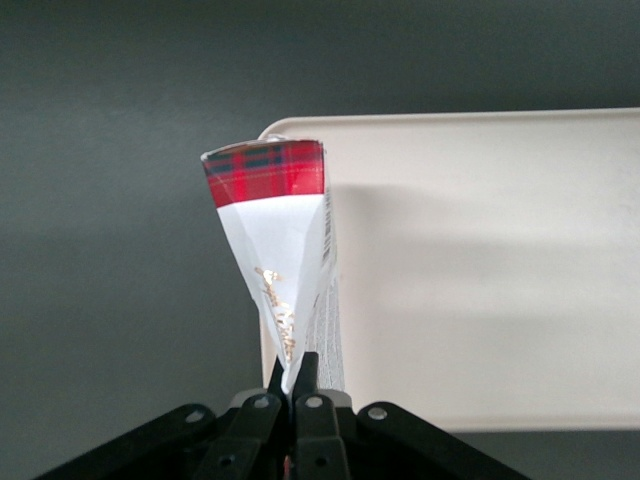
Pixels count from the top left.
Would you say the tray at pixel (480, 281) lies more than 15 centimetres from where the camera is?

Yes

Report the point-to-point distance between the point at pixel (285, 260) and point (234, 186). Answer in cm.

About 3.4 centimetres

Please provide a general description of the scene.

A black gripper holds a white package with a red plaid band and gold-coloured markings. Behind it, a pale, cream-coloured tray with rounded corners rests on a plain dark grey surface. The visible part of the tray appears empty, apart from the package held over its left edge.

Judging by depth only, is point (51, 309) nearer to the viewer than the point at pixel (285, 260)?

No

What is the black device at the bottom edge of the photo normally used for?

It is normally used for gripping and holding objects.

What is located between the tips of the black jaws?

The narrow end of a package

